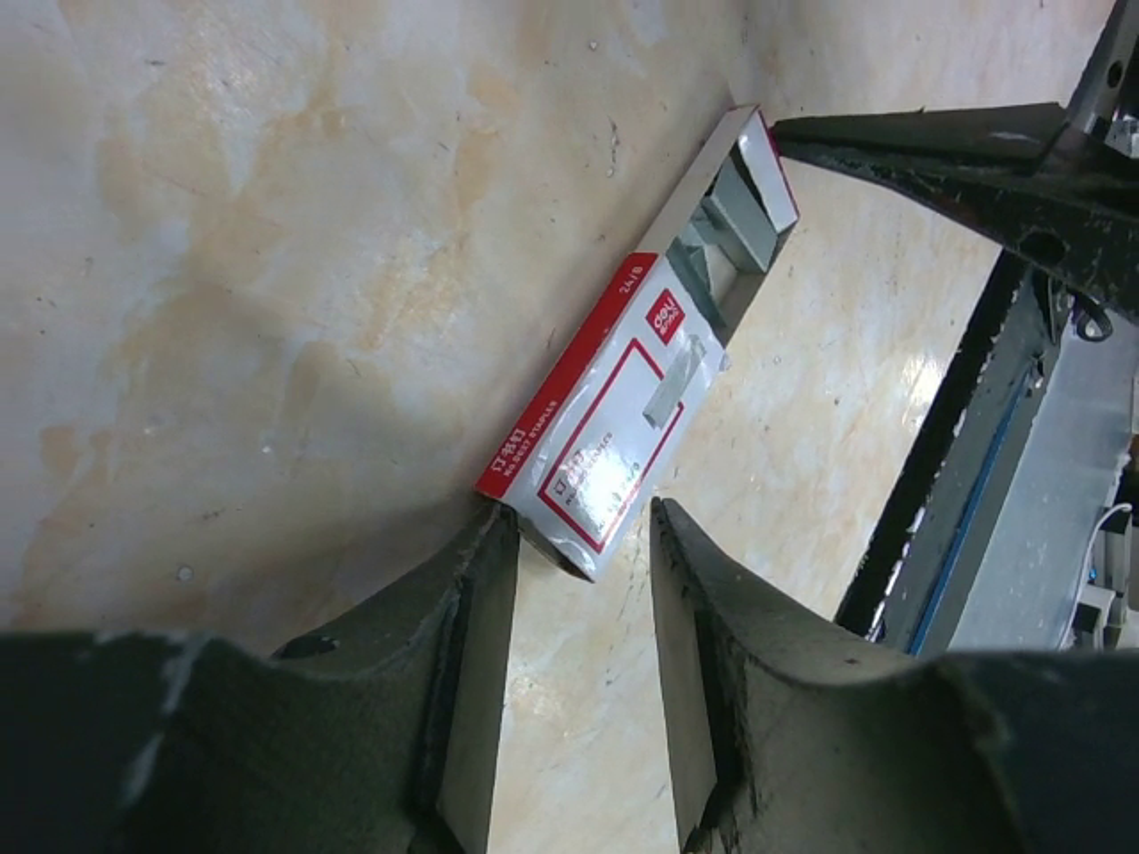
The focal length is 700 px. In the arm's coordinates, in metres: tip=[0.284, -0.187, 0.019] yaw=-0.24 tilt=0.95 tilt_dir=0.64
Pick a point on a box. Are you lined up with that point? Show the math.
Box: pixel (579, 463)
Spot straight below the gripper: (575, 514)
Offset right in the picture ~ 0.001 m
Offset up in the picture ~ 0.012 m
Picture right, in the arm's axes = (cos(yaw), sin(yaw)) = (cos(-0.24), sin(-0.24)) = (0.971, -0.238)
Picture up, in the arm's axes = (-sin(yaw), cos(yaw)) = (0.238, 0.971)
Move = offset right * picture right + offset up * picture up = 0.001 * (0.971, -0.238) + 0.012 * (0.238, 0.971) = (0.004, 0.011) m
New position = tip + move = (0.284, -0.187) + (0.004, 0.011) = (0.288, -0.176) m
Length of the move = sqrt(0.004**2 + 0.011**2) = 0.012 m
Lined up (within 0.02 m)? 0.012 < 0.02, so yes
